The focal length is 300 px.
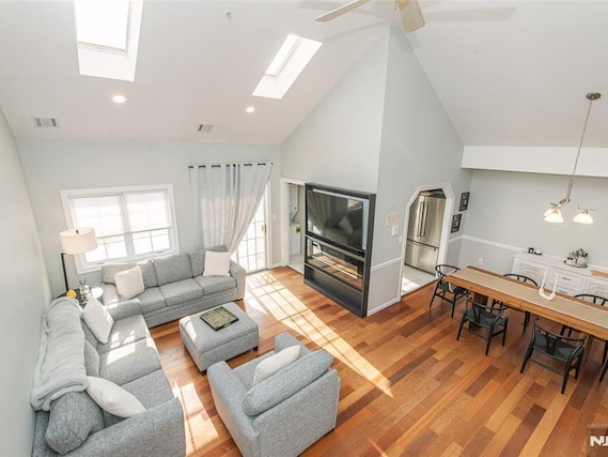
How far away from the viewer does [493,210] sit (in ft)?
20.2

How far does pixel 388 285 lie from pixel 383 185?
184cm

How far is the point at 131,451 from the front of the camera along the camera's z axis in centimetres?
233

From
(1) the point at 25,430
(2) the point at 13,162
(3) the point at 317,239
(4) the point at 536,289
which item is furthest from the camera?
(3) the point at 317,239

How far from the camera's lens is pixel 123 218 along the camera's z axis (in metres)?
5.08

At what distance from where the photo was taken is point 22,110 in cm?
356

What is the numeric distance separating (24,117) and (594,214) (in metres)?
8.46

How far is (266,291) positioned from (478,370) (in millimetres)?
3706

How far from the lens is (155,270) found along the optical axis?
5.05 metres

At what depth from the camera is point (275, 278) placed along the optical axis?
6.47m

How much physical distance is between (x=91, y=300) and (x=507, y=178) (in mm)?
7312

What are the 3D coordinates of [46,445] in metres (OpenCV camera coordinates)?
(-1.86, 1.57, 2.21)

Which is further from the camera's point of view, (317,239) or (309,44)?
(317,239)

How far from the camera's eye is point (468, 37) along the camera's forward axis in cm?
368

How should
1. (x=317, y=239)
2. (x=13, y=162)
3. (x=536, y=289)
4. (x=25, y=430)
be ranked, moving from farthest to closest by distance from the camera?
(x=317, y=239), (x=536, y=289), (x=13, y=162), (x=25, y=430)

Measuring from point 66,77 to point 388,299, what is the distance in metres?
5.41

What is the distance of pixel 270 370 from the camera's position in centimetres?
275

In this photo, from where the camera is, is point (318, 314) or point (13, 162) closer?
point (13, 162)

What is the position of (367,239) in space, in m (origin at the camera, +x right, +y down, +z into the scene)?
(0.99, 0.17, 4.61)

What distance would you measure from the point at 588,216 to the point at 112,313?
630 cm

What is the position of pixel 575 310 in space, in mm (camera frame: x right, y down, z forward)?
(3503, 1060, 3725)

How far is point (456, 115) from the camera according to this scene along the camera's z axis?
16.8 ft

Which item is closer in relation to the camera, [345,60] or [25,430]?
[25,430]
